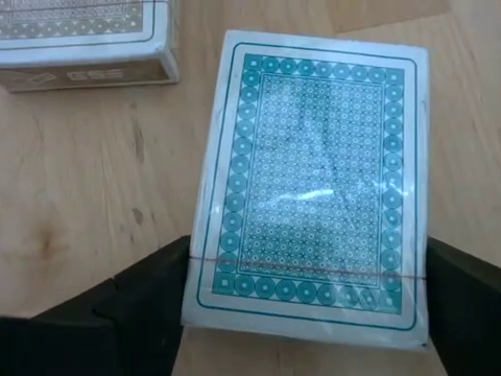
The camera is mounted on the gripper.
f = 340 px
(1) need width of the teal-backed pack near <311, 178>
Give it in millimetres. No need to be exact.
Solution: 62mm.
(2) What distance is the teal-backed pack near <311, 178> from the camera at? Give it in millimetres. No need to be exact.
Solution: 93mm.
